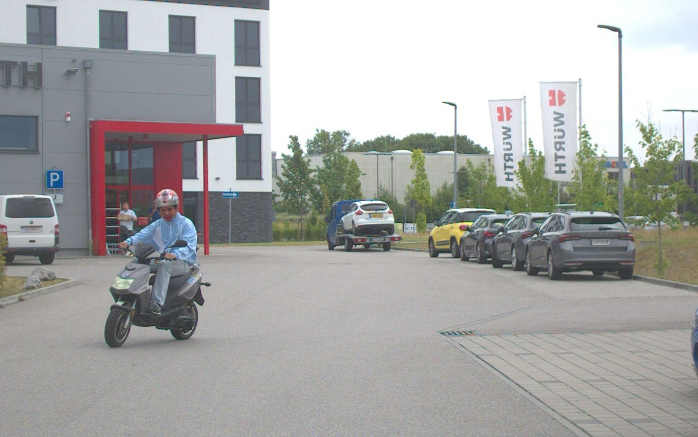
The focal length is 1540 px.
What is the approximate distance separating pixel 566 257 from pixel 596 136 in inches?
1100

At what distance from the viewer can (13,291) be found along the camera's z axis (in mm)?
26397

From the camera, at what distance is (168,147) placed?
2189 inches

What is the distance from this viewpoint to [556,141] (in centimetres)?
6059

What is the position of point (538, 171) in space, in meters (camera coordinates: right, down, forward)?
(7.77, -1.91, 63.46)

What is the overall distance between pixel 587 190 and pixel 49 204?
22.5 meters

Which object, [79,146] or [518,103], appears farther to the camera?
[518,103]

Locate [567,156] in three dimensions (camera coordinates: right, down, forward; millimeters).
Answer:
(8509, -2395, 60480)

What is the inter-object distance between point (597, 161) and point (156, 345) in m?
42.1

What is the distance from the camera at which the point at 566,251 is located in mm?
33326

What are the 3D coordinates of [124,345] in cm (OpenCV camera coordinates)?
(-247, 138, 1692)

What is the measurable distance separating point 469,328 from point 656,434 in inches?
357

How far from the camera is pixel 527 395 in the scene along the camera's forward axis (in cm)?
1271

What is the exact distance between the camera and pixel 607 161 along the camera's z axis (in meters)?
57.1

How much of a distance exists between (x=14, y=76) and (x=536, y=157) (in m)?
27.0

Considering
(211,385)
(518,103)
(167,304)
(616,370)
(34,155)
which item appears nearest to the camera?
(211,385)

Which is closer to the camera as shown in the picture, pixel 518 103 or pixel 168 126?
pixel 168 126

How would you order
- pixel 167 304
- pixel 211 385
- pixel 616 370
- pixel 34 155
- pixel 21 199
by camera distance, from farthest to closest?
1. pixel 34 155
2. pixel 21 199
3. pixel 167 304
4. pixel 616 370
5. pixel 211 385

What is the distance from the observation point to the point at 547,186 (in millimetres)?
62843

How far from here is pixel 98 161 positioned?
49939 millimetres

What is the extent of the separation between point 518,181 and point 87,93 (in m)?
24.3

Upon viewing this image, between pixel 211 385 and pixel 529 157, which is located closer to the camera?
pixel 211 385

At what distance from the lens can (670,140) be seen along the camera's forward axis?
49.8 m
